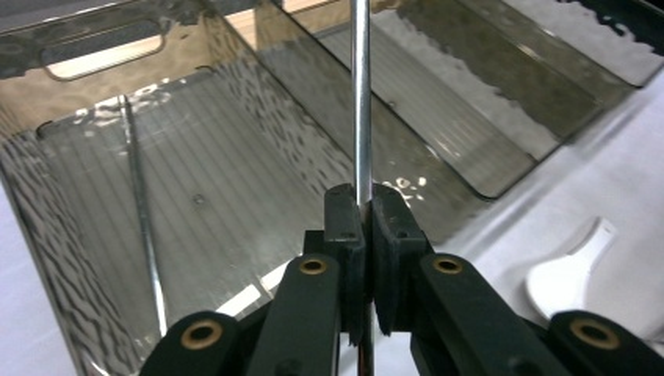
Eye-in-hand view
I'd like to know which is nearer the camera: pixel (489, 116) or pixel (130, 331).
pixel (130, 331)

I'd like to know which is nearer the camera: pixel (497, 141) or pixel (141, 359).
pixel (141, 359)

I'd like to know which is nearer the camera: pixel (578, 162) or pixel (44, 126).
pixel (44, 126)

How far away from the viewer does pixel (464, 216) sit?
0.213 m

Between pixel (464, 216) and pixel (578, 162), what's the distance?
0.195 m

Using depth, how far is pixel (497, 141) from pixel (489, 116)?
0.029 m

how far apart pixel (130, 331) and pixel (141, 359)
0.018 m

